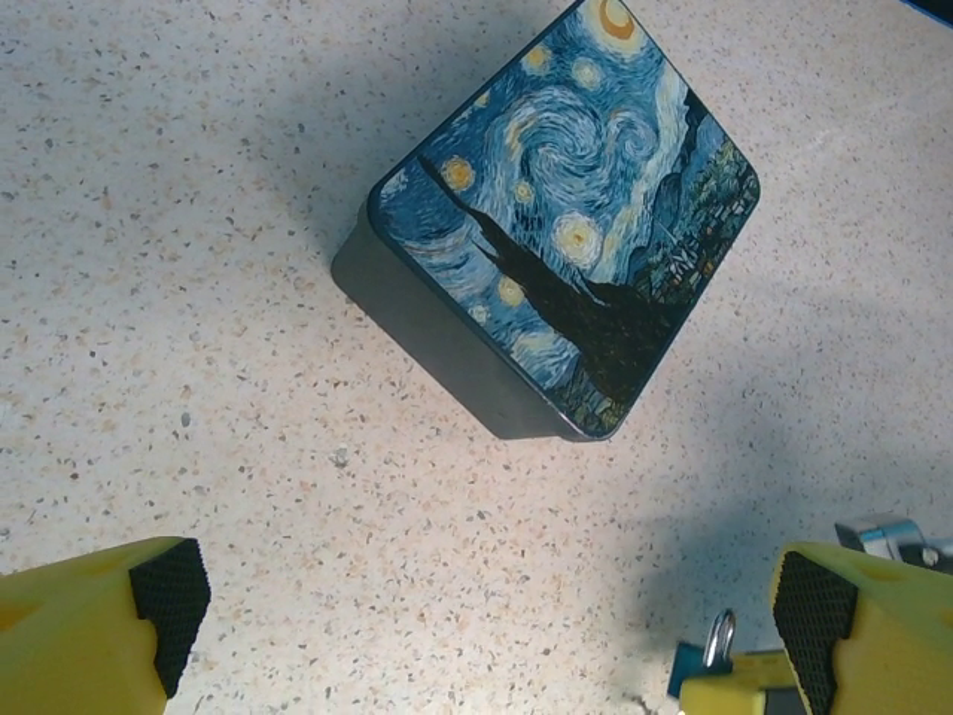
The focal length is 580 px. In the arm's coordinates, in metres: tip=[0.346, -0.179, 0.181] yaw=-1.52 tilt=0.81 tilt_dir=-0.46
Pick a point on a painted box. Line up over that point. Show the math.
Painted box: pixel (566, 224)
Spot straight below the gripper: (300, 514)
Offset right in the picture ≈ 0.082 m
Offset up in the picture ≈ 0.115 m
Picture right, in the arm's axes = (cos(yaw), sin(yaw)) = (cos(-1.52), sin(-1.52)) = (0.051, -0.999)
Picture up, in the arm's axes = (-sin(yaw), cos(yaw)) = (0.999, 0.051)
Move = offset right × picture right + offset up × picture up = 0.082 × (0.051, -0.999) + 0.115 × (0.999, 0.051) = (0.119, -0.076) m
Target = tip + move = (0.346, -0.179) + (0.119, -0.076) = (0.465, -0.255) m
Distance to move = √(0.119² + (-0.076)²) = 0.141 m
Lined up before moving (within 0.02 m)? 0.141 ≥ 0.02, so no
